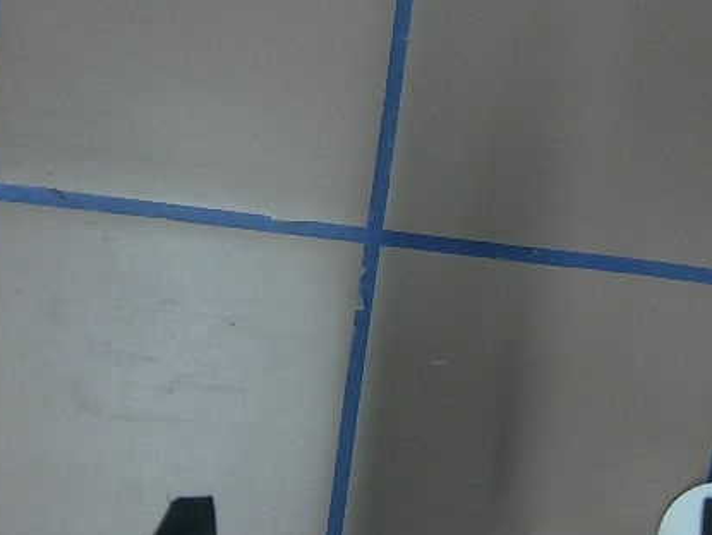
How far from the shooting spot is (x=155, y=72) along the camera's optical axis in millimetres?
473

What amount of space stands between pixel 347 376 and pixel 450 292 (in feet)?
0.27

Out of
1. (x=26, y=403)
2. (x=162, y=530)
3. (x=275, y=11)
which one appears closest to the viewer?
(x=162, y=530)

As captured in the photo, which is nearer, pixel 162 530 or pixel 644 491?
pixel 162 530

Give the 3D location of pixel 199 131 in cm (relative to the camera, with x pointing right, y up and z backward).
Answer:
(-9.3, 8.2, -47.8)

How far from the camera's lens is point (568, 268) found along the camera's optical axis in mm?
492

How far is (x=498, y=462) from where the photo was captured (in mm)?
509

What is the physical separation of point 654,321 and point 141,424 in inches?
12.87

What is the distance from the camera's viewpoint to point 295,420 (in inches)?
19.84

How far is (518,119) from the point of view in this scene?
47.9 centimetres

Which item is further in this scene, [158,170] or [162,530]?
[158,170]

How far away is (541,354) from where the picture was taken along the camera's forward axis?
0.50m

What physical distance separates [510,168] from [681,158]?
0.11 metres

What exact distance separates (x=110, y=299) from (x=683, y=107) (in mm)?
370

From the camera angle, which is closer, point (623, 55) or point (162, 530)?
point (162, 530)

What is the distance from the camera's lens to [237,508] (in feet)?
1.68

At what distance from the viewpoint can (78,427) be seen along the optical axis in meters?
0.50

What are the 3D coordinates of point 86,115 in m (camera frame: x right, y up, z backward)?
(-0.160, 0.090, -0.477)

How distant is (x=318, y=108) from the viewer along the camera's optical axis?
477 millimetres

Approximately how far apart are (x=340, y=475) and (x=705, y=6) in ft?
1.21

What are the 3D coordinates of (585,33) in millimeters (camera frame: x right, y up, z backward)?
(139, 142, -471)

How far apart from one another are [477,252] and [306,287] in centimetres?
10.8

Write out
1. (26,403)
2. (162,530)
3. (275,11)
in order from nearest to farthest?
(162,530), (275,11), (26,403)
